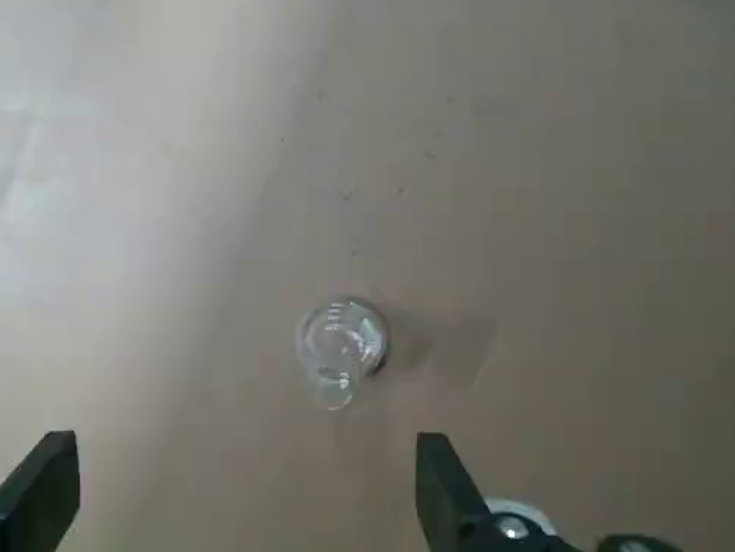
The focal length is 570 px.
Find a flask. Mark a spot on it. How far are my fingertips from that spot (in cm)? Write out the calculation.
Where the fingertips would meet: pixel (251, 438), depth ~ 15.6 cm
Flask: pixel (340, 351), depth ~ 57.7 cm
Ahead = object depth - fingertip depth = 57.7 - 15.6 = 42.1 cm
Right of the fingertips ~ 6.7 cm
Down from the fingertips ~ 6.0 cm
Total distance = sqrt(ahead**2 + right**2 + down**2) = sqrt(42.1**2 + 6.7**2 + 6.0**2) = 43.0 cm
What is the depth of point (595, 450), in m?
0.551
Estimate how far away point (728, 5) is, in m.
0.504
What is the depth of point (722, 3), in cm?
50.5
